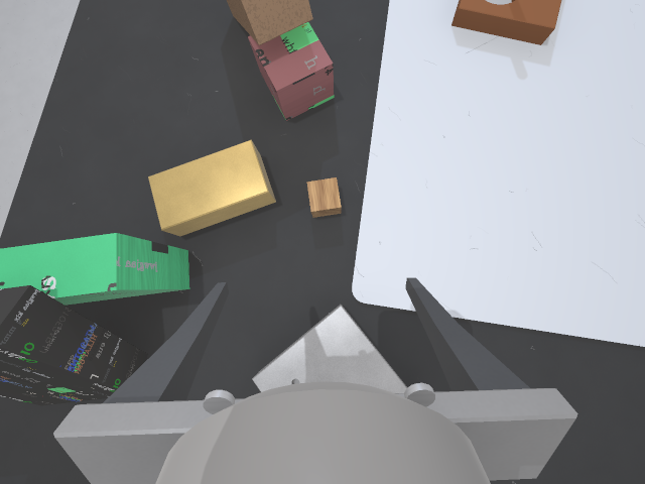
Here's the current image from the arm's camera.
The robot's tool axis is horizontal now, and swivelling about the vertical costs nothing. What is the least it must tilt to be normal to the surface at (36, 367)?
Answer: 32°
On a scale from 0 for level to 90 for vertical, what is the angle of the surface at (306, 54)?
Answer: 0°
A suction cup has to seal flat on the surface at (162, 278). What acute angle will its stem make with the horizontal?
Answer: 0°
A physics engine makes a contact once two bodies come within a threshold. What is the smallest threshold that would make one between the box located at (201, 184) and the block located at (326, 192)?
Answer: 2.8cm
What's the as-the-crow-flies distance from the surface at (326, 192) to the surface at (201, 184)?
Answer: 9.2cm
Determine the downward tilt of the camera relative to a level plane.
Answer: 80°
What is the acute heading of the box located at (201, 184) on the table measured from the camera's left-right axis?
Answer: 19°
